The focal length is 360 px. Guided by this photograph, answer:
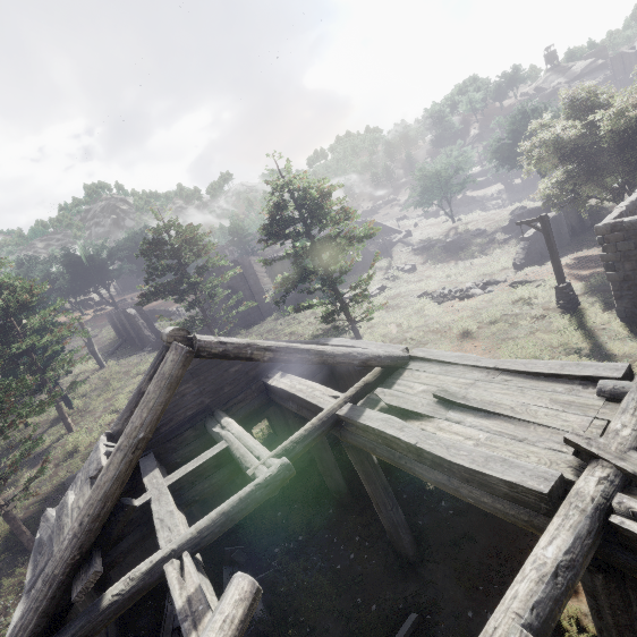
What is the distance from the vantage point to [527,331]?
692 inches

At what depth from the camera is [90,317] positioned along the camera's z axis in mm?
63290

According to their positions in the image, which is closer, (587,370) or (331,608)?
(587,370)

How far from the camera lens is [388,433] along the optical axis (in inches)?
261

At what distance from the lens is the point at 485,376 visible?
7.19 m

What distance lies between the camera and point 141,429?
590 centimetres

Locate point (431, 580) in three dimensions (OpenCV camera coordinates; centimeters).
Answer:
(267, 624, 895)

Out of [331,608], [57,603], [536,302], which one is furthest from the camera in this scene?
[536,302]

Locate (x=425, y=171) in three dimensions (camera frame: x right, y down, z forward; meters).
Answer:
(14.40, -19.84, 48.40)

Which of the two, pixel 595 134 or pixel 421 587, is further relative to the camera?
pixel 595 134

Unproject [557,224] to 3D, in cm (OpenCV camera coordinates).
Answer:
(2073, -817, 3160)

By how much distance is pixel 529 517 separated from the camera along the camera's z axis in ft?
15.6

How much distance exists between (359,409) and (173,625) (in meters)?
7.41

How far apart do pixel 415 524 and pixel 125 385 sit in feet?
81.0

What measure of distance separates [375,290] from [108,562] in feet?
92.5

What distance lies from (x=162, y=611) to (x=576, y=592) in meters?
9.85

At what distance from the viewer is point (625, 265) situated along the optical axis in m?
14.4

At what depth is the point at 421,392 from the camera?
7.62 metres

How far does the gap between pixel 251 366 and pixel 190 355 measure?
5.66 m

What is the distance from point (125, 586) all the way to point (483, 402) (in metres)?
6.50

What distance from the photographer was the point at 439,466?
19.1ft

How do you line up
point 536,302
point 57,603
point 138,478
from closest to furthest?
point 57,603 → point 138,478 → point 536,302

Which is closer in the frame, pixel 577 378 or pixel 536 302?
pixel 577 378
